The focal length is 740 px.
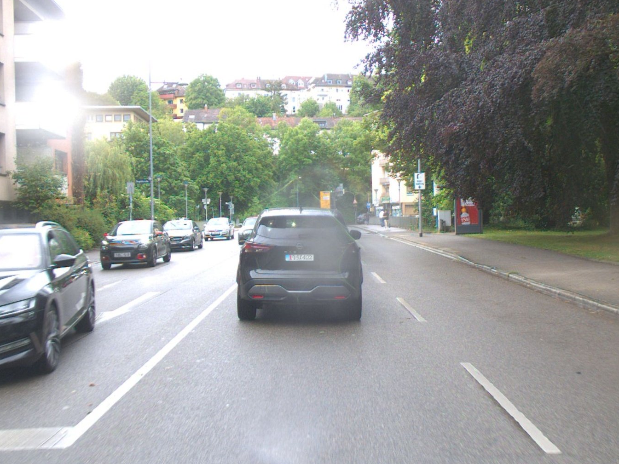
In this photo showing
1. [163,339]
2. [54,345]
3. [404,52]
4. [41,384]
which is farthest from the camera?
[404,52]

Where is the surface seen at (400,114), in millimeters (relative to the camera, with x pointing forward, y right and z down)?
(30665, 3768, -4654)

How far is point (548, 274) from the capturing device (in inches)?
678

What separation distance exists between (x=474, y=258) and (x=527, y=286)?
711cm

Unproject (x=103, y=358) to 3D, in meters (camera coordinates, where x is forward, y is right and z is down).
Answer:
(8.34, -2.28, 1.33)

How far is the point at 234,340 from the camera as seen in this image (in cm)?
937

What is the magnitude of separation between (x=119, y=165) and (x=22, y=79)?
1930 cm

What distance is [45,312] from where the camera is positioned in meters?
7.36

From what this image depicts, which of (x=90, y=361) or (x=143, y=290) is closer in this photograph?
(x=90, y=361)

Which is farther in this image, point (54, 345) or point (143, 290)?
point (143, 290)

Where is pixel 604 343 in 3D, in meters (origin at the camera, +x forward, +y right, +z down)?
(9.06, 3.62, 1.30)

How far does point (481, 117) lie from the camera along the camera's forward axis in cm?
2109

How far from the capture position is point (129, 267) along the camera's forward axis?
24.6 m

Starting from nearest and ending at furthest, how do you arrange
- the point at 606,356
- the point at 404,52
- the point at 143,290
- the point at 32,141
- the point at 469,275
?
the point at 606,356 → the point at 143,290 → the point at 469,275 → the point at 404,52 → the point at 32,141

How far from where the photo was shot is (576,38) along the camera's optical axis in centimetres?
1727

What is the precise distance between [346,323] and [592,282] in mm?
7273

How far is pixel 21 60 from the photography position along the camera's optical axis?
32188 mm

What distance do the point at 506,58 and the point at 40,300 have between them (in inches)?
687

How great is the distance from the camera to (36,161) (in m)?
34.6

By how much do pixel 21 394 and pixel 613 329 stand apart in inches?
295

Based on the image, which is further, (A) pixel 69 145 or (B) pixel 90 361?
(A) pixel 69 145

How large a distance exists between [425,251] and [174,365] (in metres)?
22.5

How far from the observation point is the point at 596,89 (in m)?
23.4
